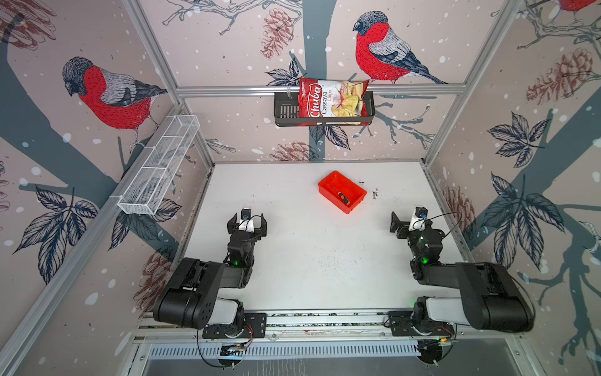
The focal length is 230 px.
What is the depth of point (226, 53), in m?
0.870
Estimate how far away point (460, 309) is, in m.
0.507
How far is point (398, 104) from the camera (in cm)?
103.2
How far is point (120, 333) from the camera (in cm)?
68.4
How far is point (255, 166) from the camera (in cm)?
122.0
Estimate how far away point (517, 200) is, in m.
0.735
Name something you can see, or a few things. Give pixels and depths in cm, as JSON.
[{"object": "white wire mesh shelf", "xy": [144, 195], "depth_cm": 70.7}, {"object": "red cassava chips bag", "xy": [318, 97], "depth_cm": 89.0}]
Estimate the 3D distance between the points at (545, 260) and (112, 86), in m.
1.356
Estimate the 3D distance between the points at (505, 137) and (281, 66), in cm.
84.2
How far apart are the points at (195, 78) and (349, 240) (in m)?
0.908
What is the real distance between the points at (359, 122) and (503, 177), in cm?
53.0
